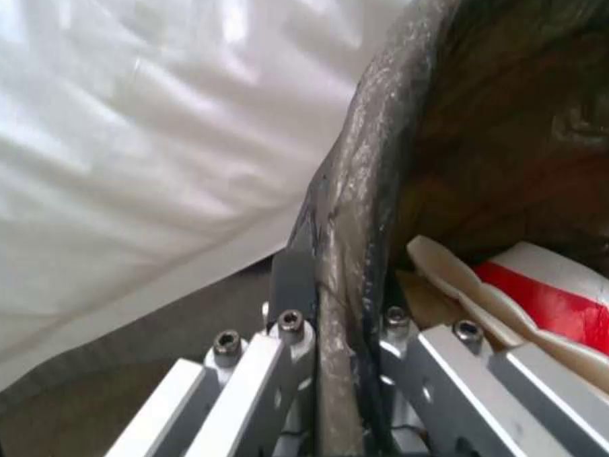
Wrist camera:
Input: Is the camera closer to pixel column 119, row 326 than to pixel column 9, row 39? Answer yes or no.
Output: no
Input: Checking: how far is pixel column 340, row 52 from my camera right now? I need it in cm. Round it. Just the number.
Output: 28
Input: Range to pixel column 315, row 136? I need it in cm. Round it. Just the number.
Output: 30
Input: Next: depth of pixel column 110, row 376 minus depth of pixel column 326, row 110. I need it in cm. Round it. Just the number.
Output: 30
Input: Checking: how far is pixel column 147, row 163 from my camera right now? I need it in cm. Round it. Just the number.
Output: 28
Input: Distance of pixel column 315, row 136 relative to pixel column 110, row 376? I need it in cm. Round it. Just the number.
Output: 55
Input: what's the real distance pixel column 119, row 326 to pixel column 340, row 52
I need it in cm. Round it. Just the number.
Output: 32
